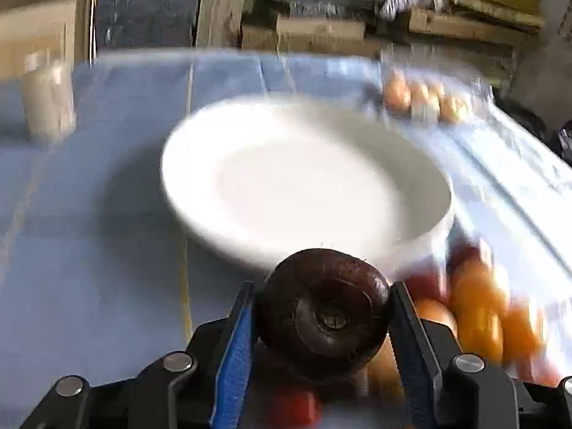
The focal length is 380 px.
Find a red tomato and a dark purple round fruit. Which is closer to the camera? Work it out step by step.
Red tomato: pixel (293, 407), depth ≈ 16.6 cm
Dark purple round fruit: pixel (321, 308), depth ≈ 11.0 cm
Depths: 11.0 < 16.6
Answer: dark purple round fruit
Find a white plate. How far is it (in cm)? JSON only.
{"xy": [267, 179], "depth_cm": 34.5}
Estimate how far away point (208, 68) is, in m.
0.558
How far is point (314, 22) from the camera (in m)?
1.300
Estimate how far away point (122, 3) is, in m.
1.066
